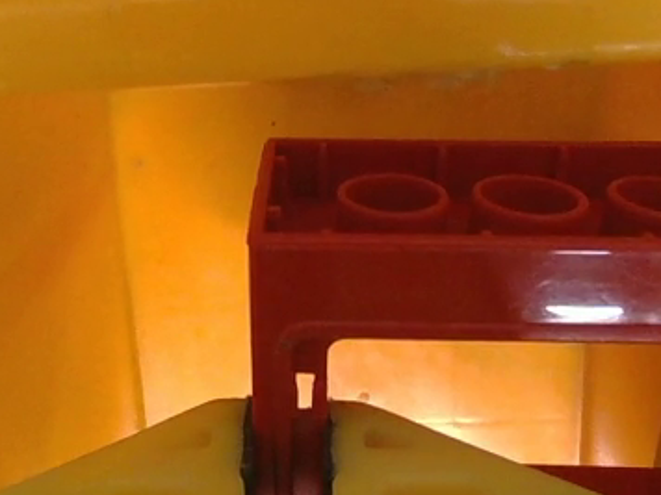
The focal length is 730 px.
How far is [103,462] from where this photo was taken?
74mm

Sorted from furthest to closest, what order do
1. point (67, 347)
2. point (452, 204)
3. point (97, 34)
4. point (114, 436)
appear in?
point (114, 436)
point (67, 347)
point (452, 204)
point (97, 34)

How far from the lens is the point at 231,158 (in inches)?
5.68

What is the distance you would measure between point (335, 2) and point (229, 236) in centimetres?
8.9

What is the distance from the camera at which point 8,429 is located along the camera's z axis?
0.097m

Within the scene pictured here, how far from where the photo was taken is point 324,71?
68 mm

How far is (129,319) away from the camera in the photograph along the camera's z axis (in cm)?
15.2

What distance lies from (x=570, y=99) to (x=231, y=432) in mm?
100

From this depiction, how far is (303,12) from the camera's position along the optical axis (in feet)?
0.217

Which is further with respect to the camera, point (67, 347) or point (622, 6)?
point (67, 347)

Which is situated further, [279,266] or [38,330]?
[38,330]

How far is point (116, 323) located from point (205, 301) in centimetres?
1.9

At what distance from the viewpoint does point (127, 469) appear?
0.073 meters

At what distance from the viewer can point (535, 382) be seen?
0.529 ft

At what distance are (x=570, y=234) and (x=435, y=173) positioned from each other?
19 mm

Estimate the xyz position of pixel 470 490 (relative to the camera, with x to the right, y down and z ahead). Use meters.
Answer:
(0.013, 0.023, 0.073)

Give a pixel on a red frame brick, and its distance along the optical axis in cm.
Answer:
(546, 264), 7.0 cm

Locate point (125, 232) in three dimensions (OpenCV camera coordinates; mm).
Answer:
(-43, -3, 147)
